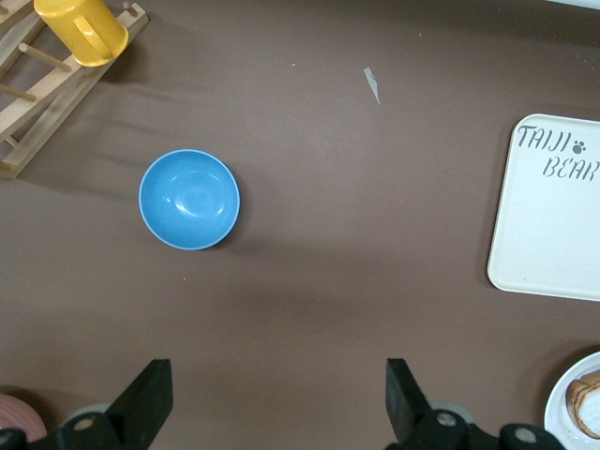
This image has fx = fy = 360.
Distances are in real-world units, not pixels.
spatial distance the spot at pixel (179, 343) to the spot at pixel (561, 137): 65.7 cm
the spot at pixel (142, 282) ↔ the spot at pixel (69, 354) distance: 16.8 cm
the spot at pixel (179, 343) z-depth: 56.6 cm
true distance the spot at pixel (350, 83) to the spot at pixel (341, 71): 2.1 cm
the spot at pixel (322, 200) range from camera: 54.1 cm
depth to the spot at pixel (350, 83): 52.1 cm
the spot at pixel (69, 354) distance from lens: 56.6 cm
